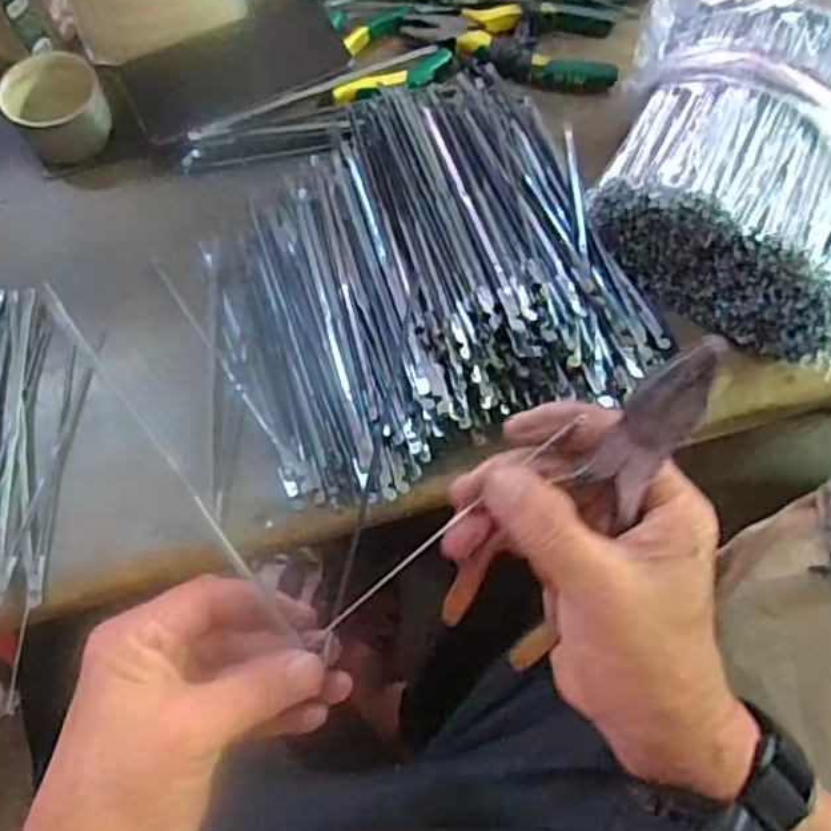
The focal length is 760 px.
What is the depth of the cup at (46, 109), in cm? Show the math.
Opposite edges: (0, 109), (110, 109)
True size ≈ 7.8 cm
Size in the image = 110 - 0 = 110 px
Distance = focal length × true size / size in the image = 760 × 7.8 / 110 = 53.9 cm
